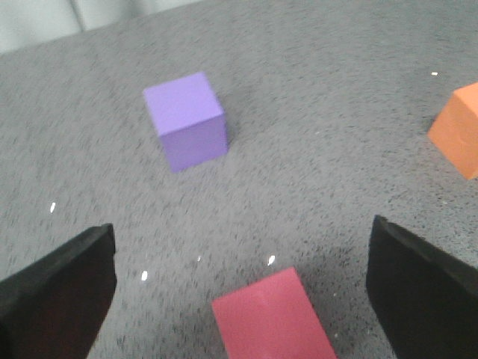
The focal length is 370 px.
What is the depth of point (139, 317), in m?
0.291
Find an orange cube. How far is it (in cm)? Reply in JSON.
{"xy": [453, 131], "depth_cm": 33.8}
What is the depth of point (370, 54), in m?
0.456
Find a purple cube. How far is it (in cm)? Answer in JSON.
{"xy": [187, 112], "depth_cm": 33.2}
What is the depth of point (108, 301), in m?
0.094
